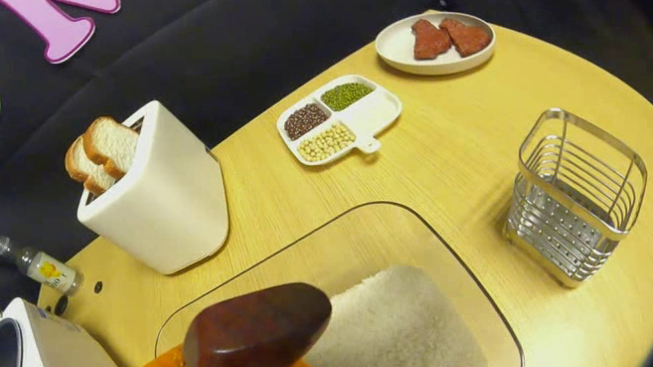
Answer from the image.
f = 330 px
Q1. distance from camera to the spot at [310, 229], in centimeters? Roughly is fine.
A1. About 35 cm

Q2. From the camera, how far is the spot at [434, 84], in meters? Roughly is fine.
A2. About 0.42 m

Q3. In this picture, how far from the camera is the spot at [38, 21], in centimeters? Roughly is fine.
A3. About 32 cm

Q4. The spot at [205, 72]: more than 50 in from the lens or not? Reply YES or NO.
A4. NO

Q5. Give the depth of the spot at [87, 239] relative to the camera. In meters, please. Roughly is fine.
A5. About 0.57 m

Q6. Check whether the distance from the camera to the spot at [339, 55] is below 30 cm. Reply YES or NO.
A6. NO

